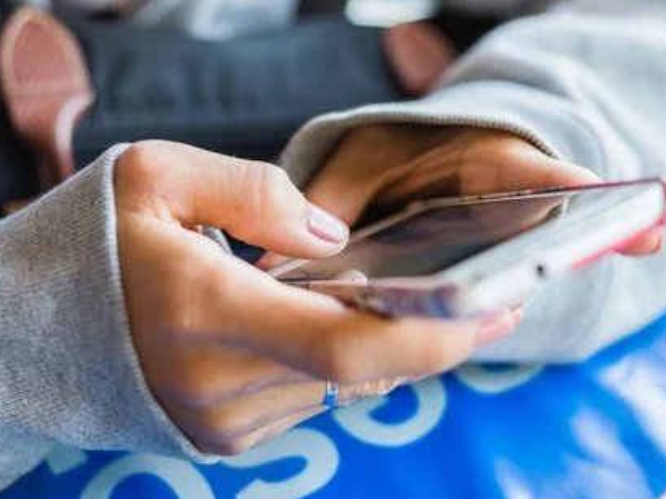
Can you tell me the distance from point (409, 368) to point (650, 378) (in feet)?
0.81

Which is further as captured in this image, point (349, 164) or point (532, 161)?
point (349, 164)

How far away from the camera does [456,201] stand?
0.32 meters

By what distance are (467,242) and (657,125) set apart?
0.84 feet

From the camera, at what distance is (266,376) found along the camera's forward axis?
0.85 feet

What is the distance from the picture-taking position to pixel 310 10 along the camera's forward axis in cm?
68

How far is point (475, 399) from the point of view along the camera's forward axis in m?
0.41

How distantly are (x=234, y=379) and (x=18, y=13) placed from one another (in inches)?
11.4

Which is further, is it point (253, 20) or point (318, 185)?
point (253, 20)

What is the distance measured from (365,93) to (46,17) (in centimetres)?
19

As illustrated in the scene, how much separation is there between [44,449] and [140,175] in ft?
0.48

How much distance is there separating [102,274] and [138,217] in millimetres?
21

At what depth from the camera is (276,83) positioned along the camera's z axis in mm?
485

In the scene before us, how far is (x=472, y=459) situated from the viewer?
0.38m

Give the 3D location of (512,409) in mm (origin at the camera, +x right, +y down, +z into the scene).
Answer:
(88, 78, 407)

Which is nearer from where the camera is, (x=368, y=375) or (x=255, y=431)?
(x=368, y=375)

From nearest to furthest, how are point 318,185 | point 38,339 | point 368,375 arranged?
1. point 368,375
2. point 38,339
3. point 318,185

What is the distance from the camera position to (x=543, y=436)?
394mm

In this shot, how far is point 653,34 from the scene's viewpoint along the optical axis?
47 cm

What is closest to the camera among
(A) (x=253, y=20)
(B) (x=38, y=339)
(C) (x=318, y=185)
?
(B) (x=38, y=339)

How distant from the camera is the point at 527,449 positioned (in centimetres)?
39

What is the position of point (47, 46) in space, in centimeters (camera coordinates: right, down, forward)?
(-15, -11, 45)

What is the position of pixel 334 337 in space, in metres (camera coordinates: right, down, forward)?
(0.00, 0.02, 0.23)
